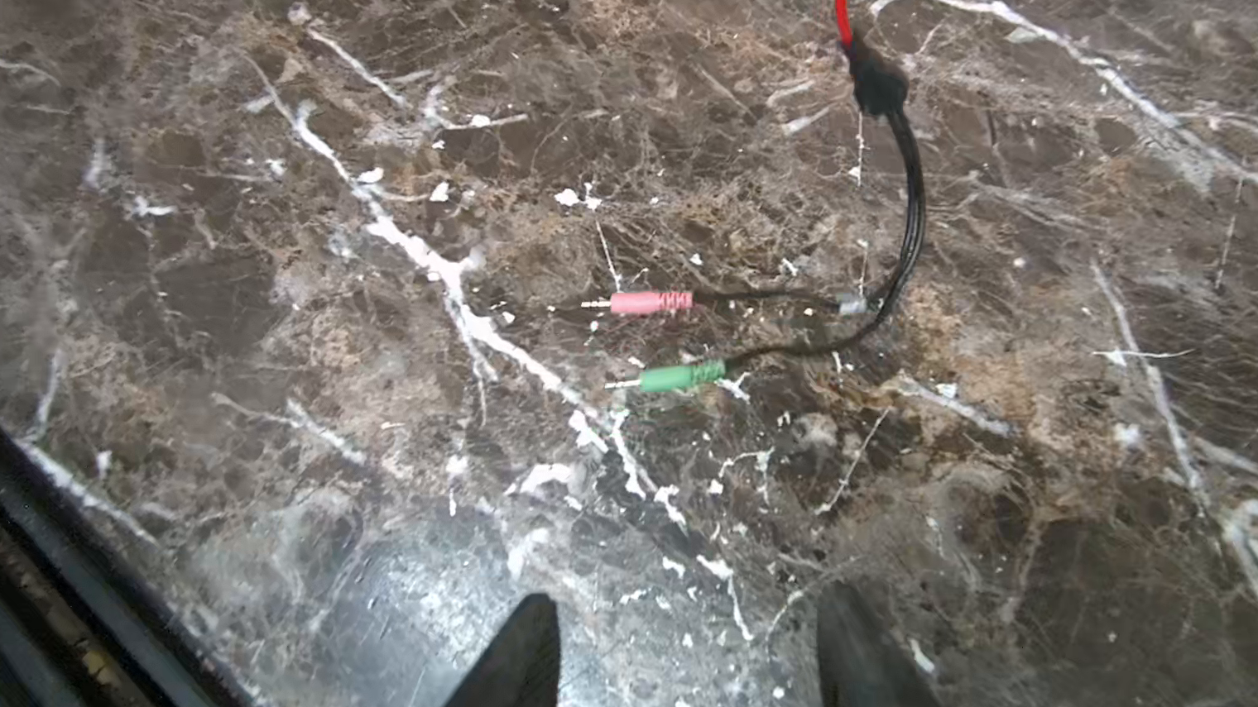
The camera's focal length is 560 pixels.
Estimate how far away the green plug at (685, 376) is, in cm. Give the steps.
Real size ~ 3.5 cm
Edges: (639, 382), (724, 371)
Size in pixels = sqrt((724 - 639)**2 + (382 - 371)**2) = 86 px
Depth = focal length * real size / size in pixels = 560 * 3.5 / 86 = 22.8 cm
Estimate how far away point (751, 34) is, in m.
0.273
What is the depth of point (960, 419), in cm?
20.8
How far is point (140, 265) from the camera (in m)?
0.274
